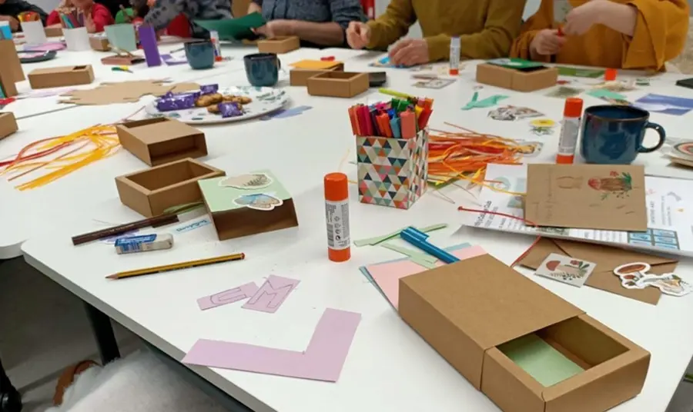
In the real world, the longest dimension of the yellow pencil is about 124 millimetres.
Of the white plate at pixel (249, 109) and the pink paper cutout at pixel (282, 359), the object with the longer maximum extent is the white plate.
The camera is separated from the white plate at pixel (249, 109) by 1094 millimetres.
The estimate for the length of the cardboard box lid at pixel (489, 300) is 135 millimetres.
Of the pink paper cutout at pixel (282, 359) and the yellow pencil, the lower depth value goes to the pink paper cutout.
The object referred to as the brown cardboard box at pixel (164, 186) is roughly 108 millimetres long.
